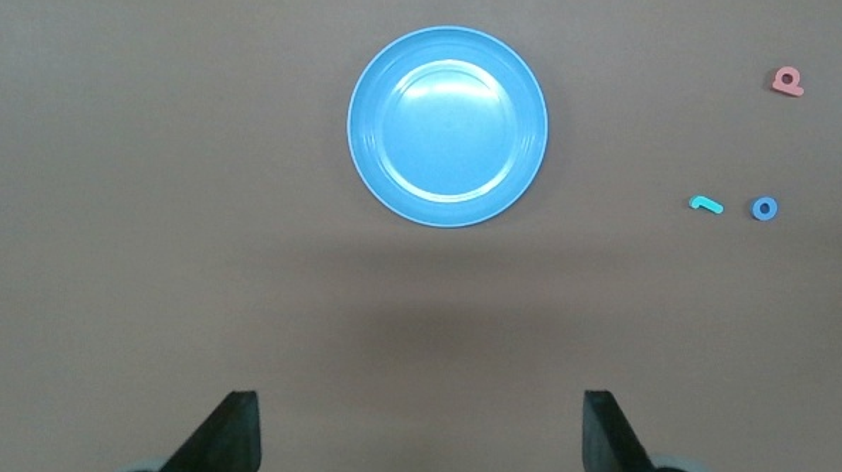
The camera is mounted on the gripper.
How much further along its pointing direction must the tool tip go to reach the level of the blue plate at 447,112?
[1] 0.192 m
[2] 0.091 m
[3] 0.406 m
[4] 0.043 m
Answer: [3]
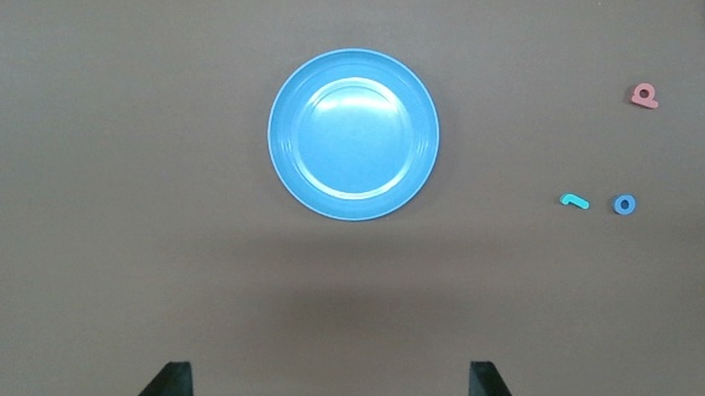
How much further along its pointing direction must the tool tip go to reach the level of the blue plate at 353,122?
[1] 0.715 m
[2] 0.229 m
[3] 0.405 m
Answer: [3]
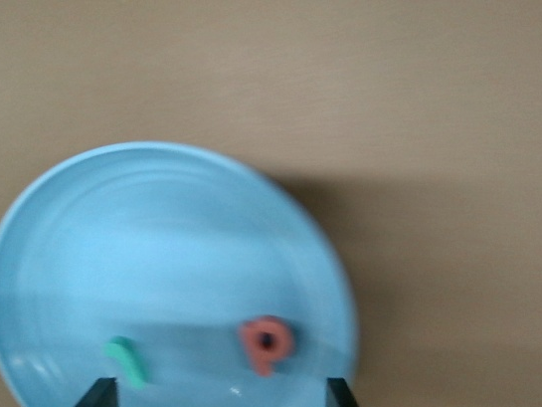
How much further along its pointing direction must the tool tip go to reach the level of the blue plate at 156,244?
[1] 0.100 m
[2] 0.047 m
[3] 0.069 m
[4] 0.145 m
Answer: [2]
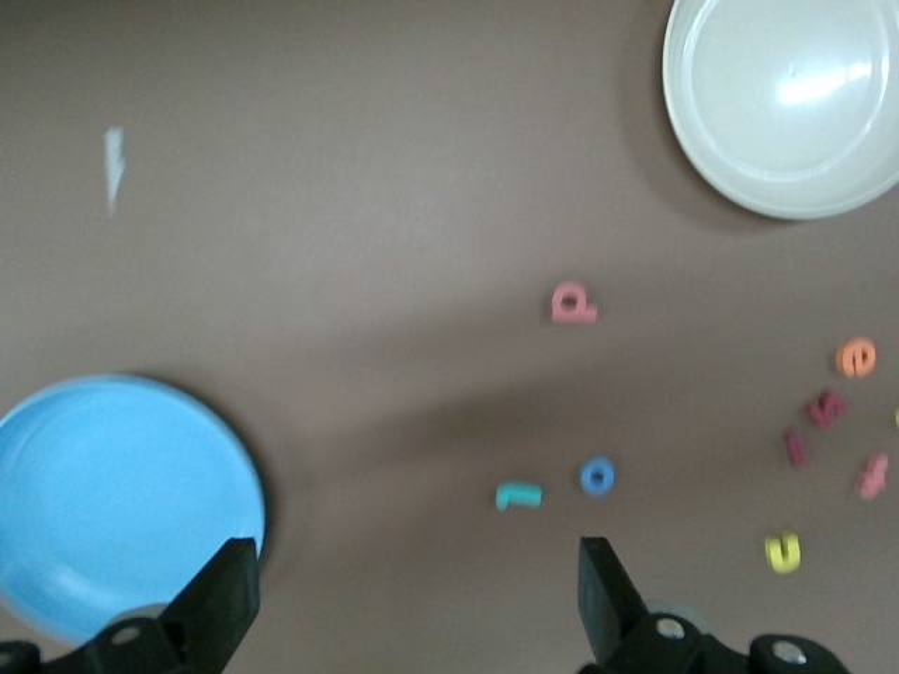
How much further along its pointing direction must the tool tip go to reach the level of the blue plate at 129,483?
[1] 0.787 m
[2] 0.224 m
[3] 0.517 m
[4] 0.340 m
Answer: [2]
